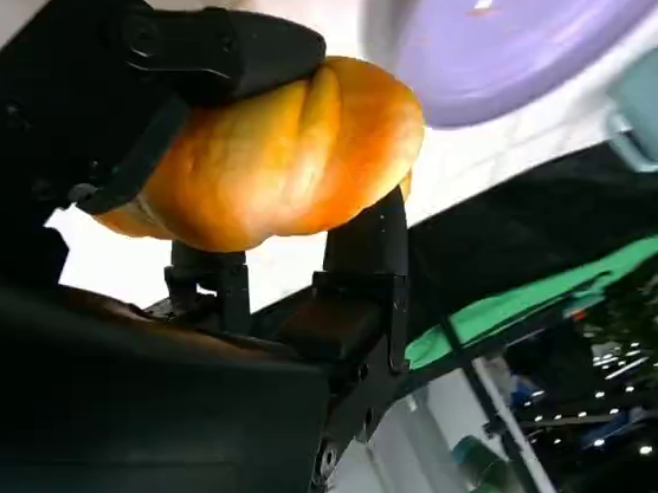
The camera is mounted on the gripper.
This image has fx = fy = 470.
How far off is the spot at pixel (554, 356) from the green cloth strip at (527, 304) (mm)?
2168 mm

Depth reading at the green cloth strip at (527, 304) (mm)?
908 mm

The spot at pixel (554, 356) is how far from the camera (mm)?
2763 mm

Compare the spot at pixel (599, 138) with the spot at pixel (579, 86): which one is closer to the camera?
the spot at pixel (579, 86)

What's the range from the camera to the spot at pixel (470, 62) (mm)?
278 mm

